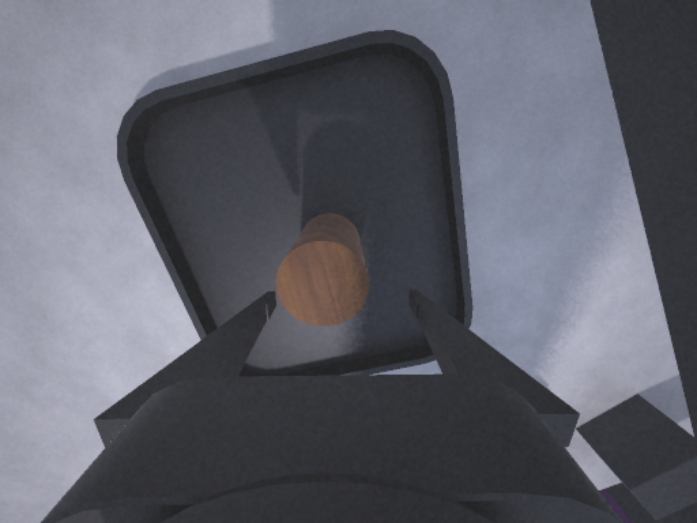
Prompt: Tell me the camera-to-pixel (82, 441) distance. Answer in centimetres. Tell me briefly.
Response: Estimated at 30.2 centimetres.

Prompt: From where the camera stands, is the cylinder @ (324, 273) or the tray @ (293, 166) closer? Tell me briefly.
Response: The cylinder, it seems.

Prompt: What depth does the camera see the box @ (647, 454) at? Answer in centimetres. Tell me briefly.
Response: 25.7 centimetres.

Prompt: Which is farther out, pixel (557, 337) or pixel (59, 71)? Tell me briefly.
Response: Pixel (557, 337) lies farther out.

